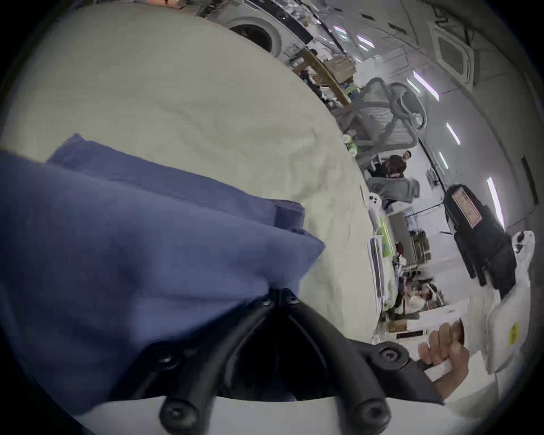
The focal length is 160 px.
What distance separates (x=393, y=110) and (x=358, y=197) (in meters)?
0.783

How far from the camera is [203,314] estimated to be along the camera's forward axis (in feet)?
0.236

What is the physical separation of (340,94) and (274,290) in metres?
1.550

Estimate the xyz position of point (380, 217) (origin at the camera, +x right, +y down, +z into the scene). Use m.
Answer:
(0.394, -0.003, 0.504)

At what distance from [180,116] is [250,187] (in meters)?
0.083

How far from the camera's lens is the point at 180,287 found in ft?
0.228

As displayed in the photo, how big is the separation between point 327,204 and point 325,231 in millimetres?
52

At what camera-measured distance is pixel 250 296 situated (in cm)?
9.1

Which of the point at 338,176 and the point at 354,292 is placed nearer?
the point at 354,292

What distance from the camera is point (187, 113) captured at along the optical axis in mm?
101

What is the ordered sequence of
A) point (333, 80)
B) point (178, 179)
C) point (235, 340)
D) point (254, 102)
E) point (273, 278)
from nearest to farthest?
point (235, 340) → point (178, 179) → point (273, 278) → point (254, 102) → point (333, 80)

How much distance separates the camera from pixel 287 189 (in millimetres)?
167

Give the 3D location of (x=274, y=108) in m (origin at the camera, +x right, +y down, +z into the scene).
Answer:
(0.003, -0.173, 0.217)

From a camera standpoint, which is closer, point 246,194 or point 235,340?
point 235,340

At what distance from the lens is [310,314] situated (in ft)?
0.241

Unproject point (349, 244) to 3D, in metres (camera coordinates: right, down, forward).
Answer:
(0.131, 0.045, 0.253)

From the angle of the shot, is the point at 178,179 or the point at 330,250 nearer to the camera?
the point at 178,179

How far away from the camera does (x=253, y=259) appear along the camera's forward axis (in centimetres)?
9.8

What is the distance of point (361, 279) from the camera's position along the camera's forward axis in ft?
0.851

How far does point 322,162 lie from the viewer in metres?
0.278

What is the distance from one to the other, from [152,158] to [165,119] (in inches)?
1.47

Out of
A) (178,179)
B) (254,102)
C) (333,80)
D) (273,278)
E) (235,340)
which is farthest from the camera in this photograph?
(333,80)

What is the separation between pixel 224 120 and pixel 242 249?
119 mm
